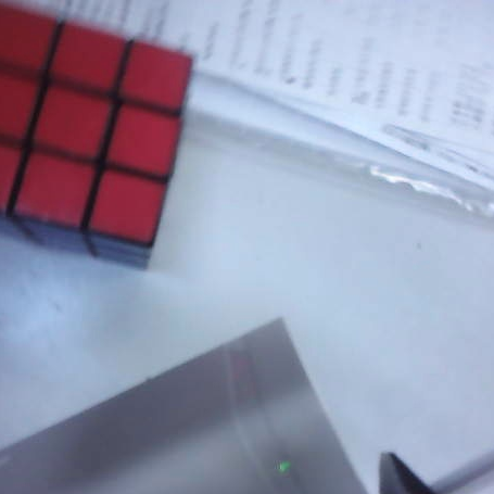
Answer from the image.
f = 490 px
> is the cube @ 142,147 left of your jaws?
Yes.
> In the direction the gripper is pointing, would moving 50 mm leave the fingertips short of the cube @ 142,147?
Yes.
